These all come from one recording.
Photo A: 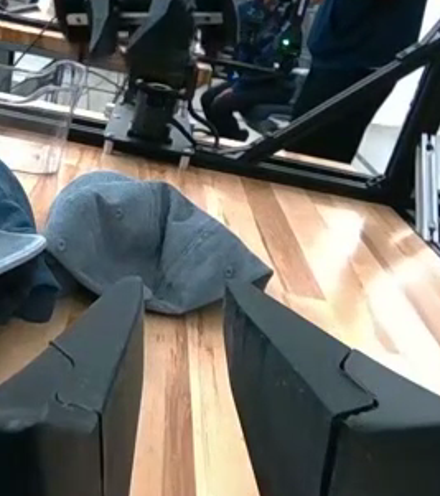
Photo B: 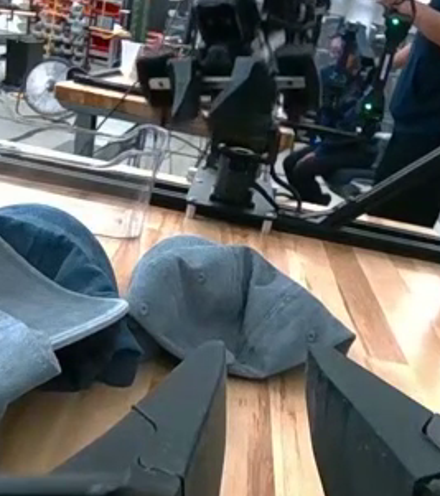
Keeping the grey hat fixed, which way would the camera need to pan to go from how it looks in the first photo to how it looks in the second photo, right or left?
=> Left.
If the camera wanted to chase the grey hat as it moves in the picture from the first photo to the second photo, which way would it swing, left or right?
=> Right.
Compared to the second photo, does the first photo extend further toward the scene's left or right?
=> Right.
